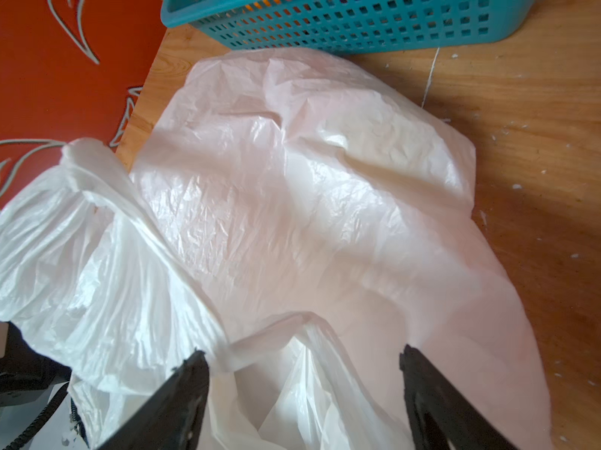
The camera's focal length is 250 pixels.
What's the distance between point x=537, y=337 and point x=11, y=63 (mm)? Answer in JSON.
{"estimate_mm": 748}

For point x=11, y=63 and point x=309, y=132, how much farther from the camera is the first (mm)? Answer in JSON.
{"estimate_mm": 258}

Out of point x=319, y=18 and point x=573, y=171, which is closer in? Answer in JSON.
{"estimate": "point x=573, y=171"}

In three-dimensional space, how far apart are point x=319, y=18 and point x=573, y=171 (mm)? Answer in JSON.
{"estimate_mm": 203}

the depth at point x=537, y=337 (mm)? Answer in JSON.
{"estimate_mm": 143}

